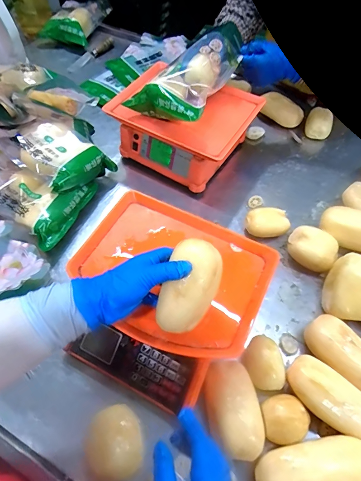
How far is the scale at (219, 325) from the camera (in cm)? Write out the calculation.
Opposite edges: (66, 265), (245, 343)
Actual span ~ 32.6 cm
Apparent span = sqrt((245 - 66)**2 + (343 - 265)**2) = 195 px
Focal length ~ 310 px
Depth = focal length * actual span / apparent span = 310 * 32.6 / 195 = 51.8 cm
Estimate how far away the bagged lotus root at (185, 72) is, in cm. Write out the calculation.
Opposite edges: (135, 111), (234, 25)
Actual span ~ 28.4 cm
Apparent span = sqrt((234 - 135)**2 + (111 - 25)**2) = 131 px
Depth = focal length * actual span / apparent span = 310 * 28.4 / 131 = 67.2 cm
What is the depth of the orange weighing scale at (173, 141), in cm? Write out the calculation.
Opposite edges: (122, 91), (236, 148)
Actual span ~ 31.0 cm
Apparent span = sqrt((236 - 122)**2 + (148 - 91)**2) = 127 px
Depth = focal length * actual span / apparent span = 310 * 31.0 / 127 = 75.7 cm
